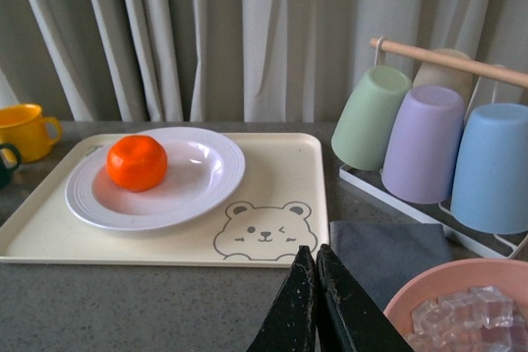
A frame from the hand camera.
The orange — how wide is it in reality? 2.9 inches
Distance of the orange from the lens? 18.8 inches
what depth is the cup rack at 16.6 inches
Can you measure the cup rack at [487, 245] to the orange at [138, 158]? 16.3 inches
